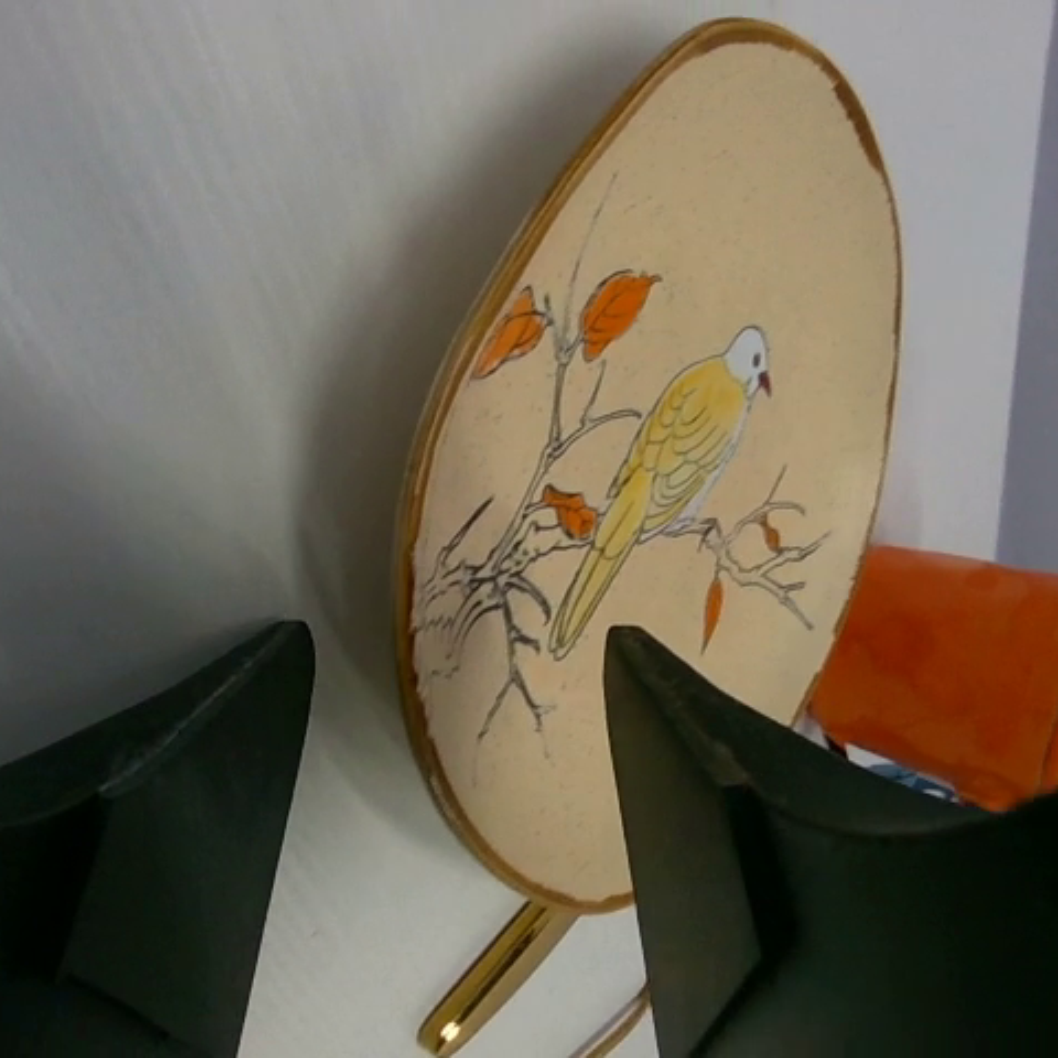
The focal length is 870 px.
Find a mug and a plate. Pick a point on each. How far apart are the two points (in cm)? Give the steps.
Mug: pixel (959, 662), depth ≈ 29.8 cm
Plate: pixel (673, 441), depth ≈ 20.9 cm
Difference in the image plane ≈ 13.7 cm
Depth difference = 29.8 − 20.9 = 8.9 cm
Straight-line distance = √(difference in the image plane² + depth difference²) = √(13.7² + 8.9²) = 16.3 cm
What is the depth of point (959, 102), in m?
0.332
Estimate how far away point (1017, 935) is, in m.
0.039
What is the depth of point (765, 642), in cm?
26.6
